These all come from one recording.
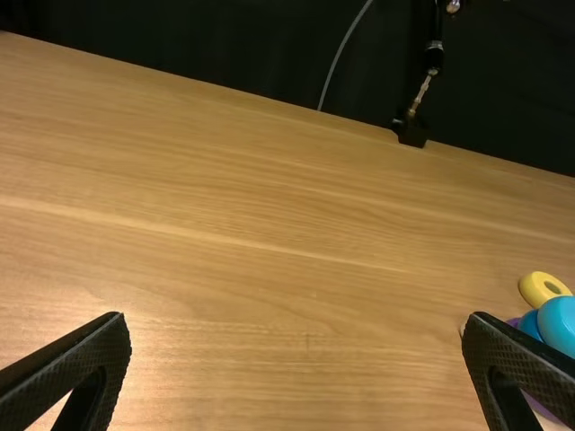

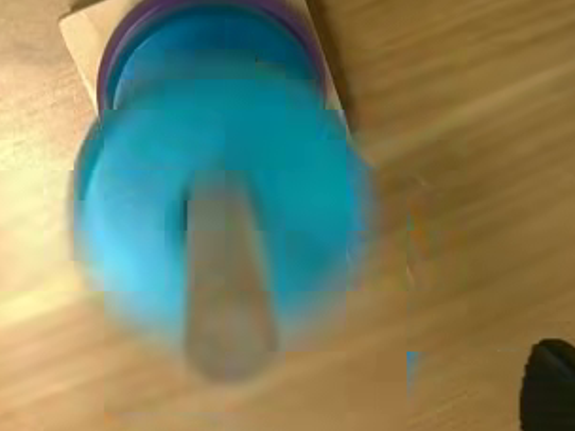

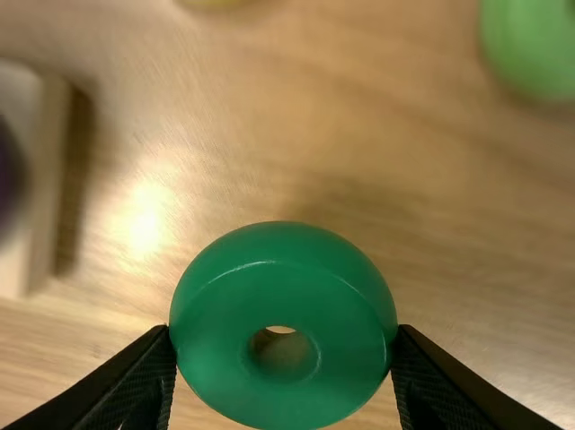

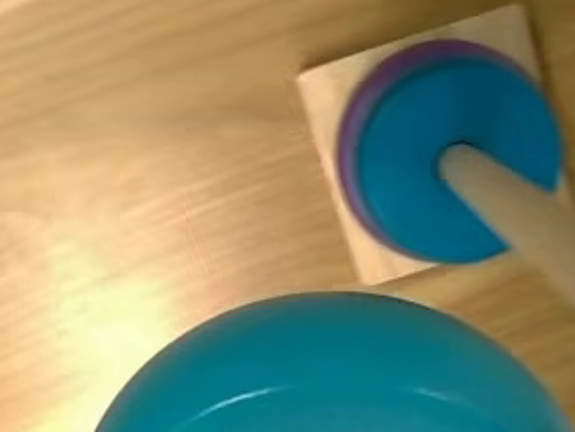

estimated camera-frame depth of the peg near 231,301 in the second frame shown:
109mm
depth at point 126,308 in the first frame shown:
235mm
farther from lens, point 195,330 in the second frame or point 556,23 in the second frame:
point 556,23 in the second frame
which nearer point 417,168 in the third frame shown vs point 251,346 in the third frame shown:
point 251,346 in the third frame shown
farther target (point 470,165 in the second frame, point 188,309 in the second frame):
point 470,165 in the second frame
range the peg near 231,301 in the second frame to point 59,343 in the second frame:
227mm
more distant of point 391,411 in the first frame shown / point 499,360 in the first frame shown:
point 391,411 in the first frame shown
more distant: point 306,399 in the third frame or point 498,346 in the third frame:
point 498,346 in the third frame
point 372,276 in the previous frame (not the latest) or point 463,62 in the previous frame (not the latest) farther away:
point 463,62 in the previous frame (not the latest)
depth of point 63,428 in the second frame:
330mm
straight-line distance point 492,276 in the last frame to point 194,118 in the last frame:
133mm
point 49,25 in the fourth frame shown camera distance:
301mm
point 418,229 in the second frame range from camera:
313mm
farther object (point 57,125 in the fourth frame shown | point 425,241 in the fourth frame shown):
point 57,125 in the fourth frame shown
